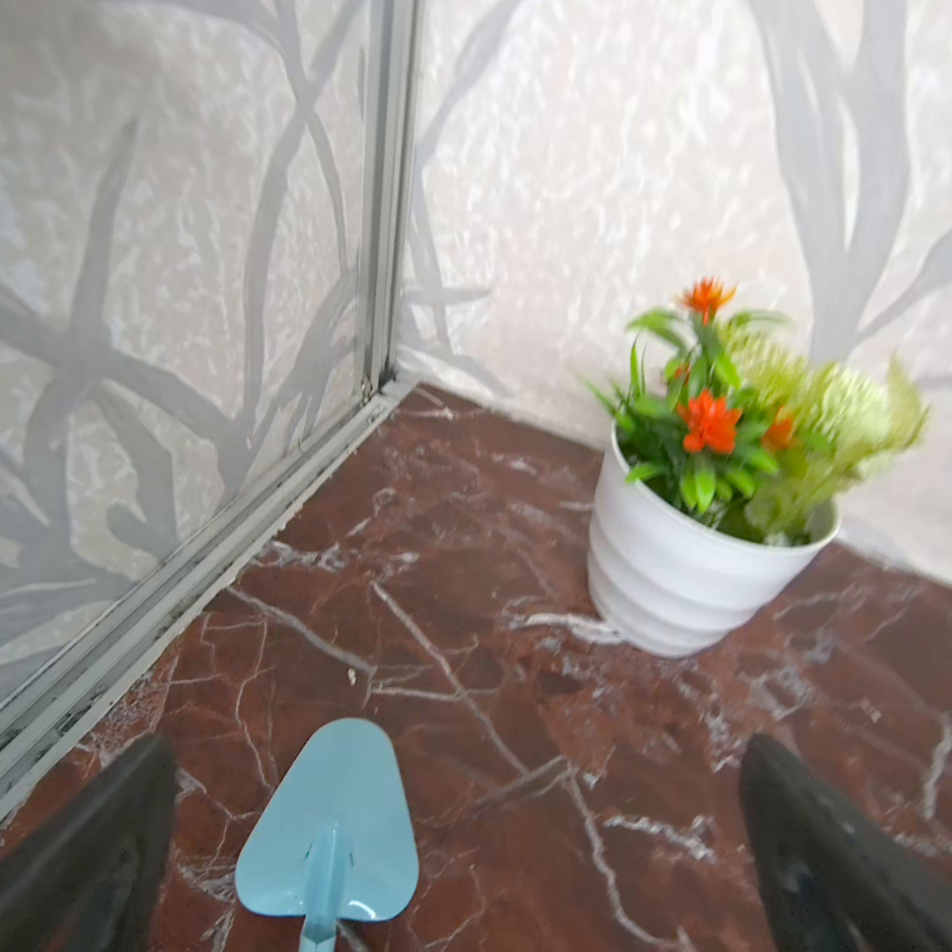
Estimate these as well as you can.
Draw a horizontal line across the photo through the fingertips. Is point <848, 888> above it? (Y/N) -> N
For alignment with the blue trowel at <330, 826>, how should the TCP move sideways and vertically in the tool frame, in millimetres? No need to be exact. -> 56 millimeters to the left, 150 millimeters down
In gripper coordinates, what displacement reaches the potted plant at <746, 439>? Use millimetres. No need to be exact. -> 138 millimeters to the right, 30 millimeters down, 183 millimeters forward
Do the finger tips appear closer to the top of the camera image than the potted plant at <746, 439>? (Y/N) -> N
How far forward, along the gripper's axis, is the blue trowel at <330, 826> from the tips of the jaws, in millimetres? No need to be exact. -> 81 millimeters
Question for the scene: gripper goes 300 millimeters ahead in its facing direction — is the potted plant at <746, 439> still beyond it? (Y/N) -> N
